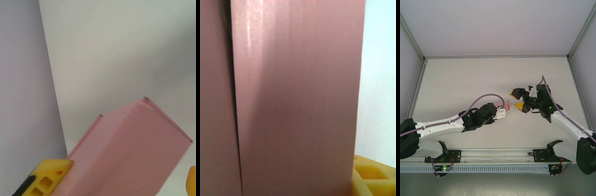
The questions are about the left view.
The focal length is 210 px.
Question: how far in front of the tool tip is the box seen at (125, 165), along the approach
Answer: 19 mm

